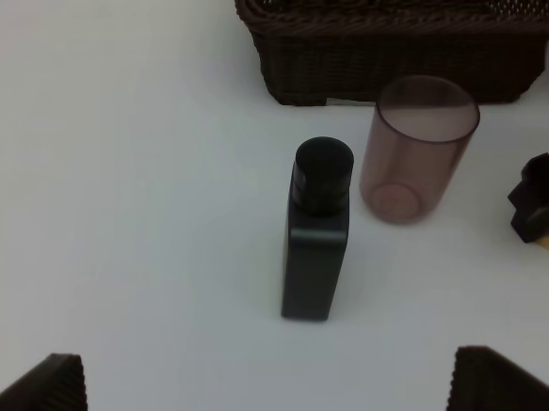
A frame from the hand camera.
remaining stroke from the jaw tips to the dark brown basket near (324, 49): 36.2 centimeters
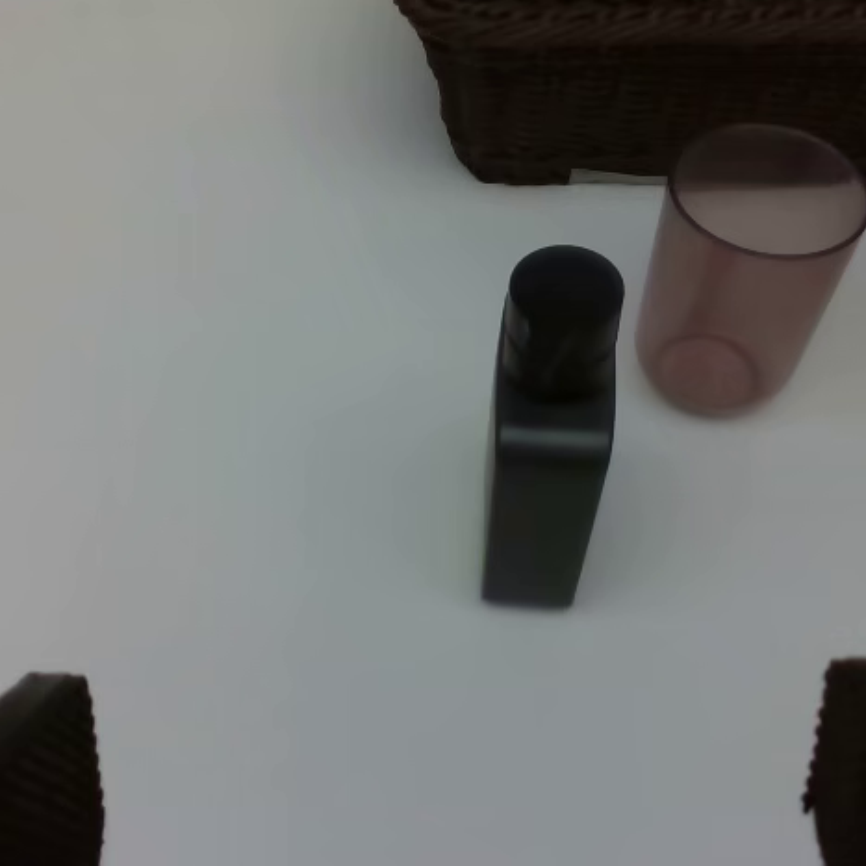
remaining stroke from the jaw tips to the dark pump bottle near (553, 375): 18.6 centimeters
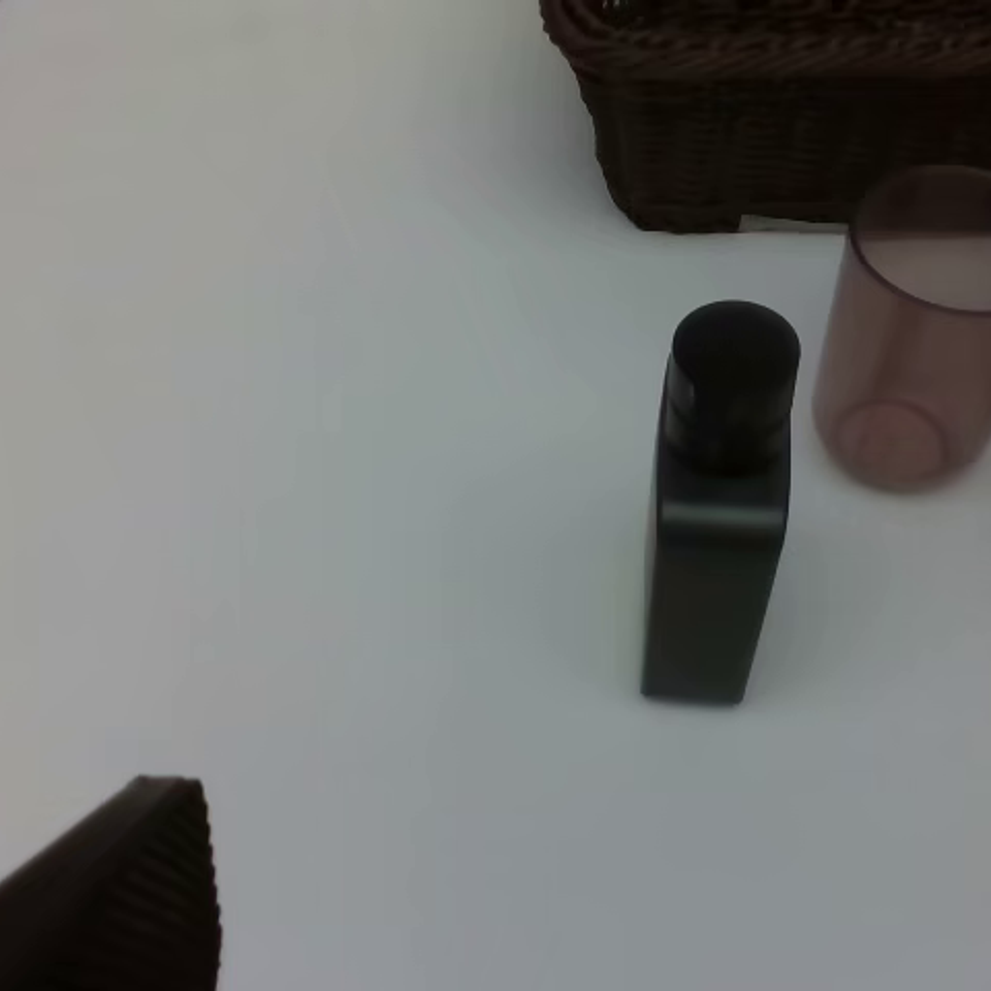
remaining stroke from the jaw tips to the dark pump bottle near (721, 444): 18.5 centimeters
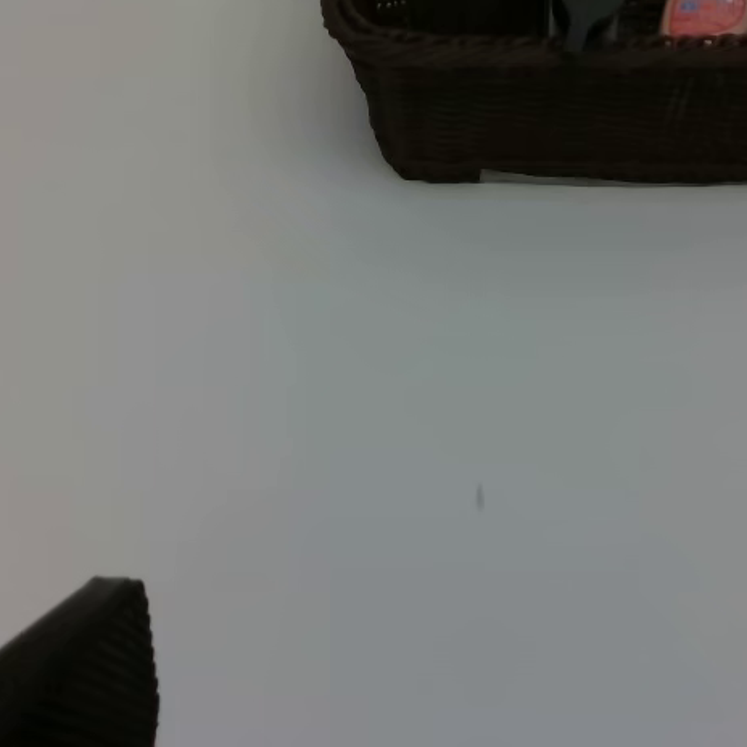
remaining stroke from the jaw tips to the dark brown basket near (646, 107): 37.4 centimeters
